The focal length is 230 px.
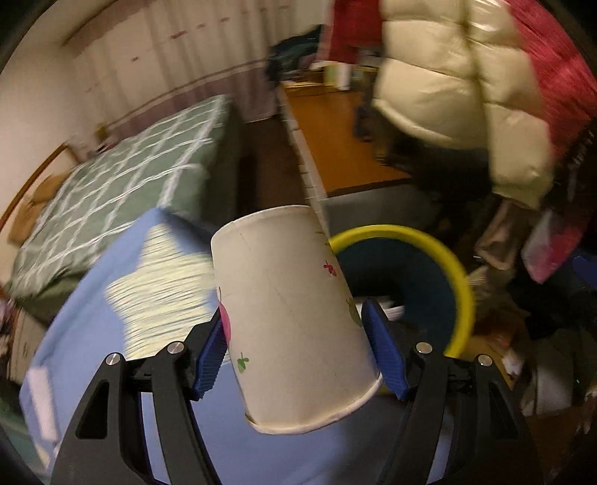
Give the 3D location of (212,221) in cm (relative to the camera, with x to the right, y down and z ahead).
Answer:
(-33.8, -9.8, 88.7)

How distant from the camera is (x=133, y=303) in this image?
25.5 cm

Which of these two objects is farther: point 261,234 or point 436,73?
point 436,73

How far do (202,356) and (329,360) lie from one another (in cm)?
4.5

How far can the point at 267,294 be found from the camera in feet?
0.263

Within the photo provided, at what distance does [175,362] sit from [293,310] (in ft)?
0.149

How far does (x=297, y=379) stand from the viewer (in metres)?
0.069

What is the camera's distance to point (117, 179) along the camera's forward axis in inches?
39.57

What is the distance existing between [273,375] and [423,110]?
0.378 metres

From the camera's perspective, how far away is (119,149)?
1418 millimetres

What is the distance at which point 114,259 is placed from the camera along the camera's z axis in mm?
295

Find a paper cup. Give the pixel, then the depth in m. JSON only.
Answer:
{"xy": [295, 317], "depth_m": 0.077}

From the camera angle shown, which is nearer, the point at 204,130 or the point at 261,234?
the point at 261,234

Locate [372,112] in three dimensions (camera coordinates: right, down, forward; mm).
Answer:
(229, -403, 583)

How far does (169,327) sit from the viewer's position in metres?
0.230

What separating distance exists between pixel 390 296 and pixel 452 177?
26.4 cm

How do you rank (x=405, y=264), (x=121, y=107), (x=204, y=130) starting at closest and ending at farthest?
1. (x=405, y=264)
2. (x=204, y=130)
3. (x=121, y=107)

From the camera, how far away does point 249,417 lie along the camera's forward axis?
0.072 metres
